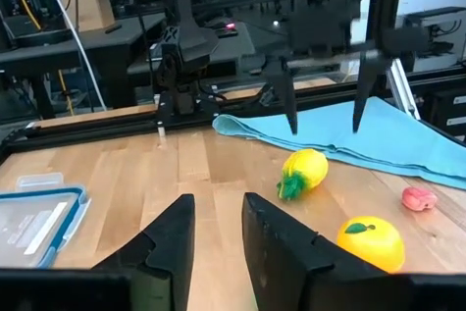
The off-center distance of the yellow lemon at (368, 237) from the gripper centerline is 0.13 m right.
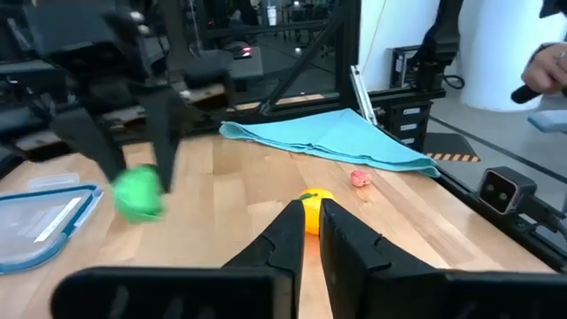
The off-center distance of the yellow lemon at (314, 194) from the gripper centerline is 0.02 m right.
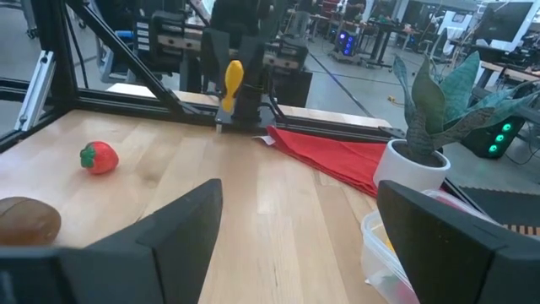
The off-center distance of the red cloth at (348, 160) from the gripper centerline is 0.14 m right.
